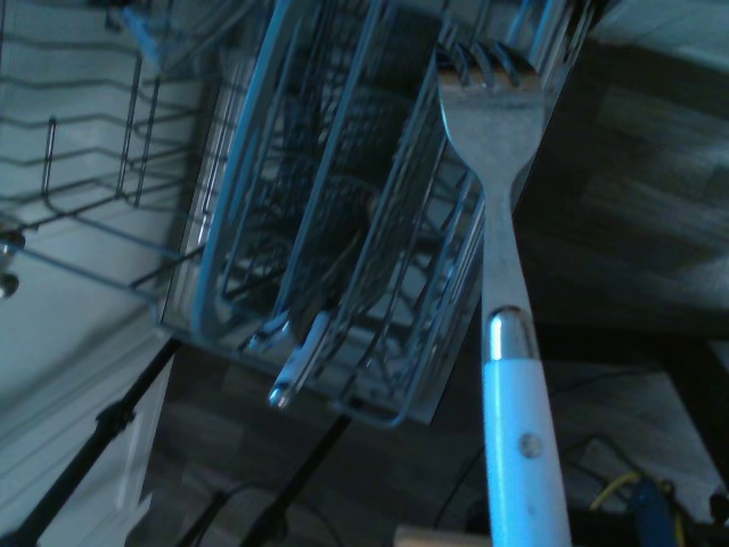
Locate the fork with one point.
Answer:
(501, 286)

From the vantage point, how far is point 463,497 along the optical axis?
138.4cm

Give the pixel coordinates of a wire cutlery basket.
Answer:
[332, 251]
